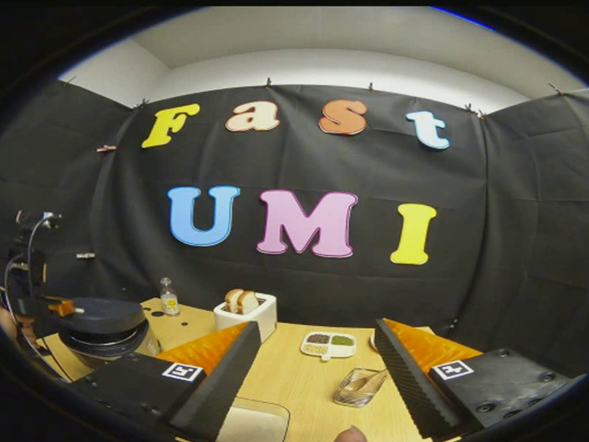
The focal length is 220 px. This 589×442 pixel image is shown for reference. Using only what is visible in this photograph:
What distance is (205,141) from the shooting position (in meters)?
0.875

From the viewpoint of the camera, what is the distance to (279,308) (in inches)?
32.14

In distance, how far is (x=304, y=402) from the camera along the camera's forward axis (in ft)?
0.981

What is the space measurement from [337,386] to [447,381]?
0.482m

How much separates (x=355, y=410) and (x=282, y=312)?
581mm

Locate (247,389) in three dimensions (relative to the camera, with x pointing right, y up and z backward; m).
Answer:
(-0.121, -0.418, -0.339)

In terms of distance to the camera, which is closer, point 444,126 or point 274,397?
point 274,397

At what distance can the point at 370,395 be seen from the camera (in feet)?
0.892

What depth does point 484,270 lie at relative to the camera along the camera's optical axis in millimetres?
657

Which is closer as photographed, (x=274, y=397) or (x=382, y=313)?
(x=274, y=397)

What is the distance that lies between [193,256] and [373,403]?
2.928 ft

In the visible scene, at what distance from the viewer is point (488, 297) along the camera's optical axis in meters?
0.591

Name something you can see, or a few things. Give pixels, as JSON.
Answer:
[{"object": "dark round rice cooker", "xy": [100, 324]}]

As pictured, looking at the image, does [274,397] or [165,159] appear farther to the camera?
[165,159]

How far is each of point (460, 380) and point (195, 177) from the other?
3.341 ft

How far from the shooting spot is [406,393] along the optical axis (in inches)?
2.33

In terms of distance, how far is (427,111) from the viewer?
73.6 cm

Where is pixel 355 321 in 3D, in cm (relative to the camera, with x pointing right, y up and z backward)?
(24.1, -45.3, -77.4)
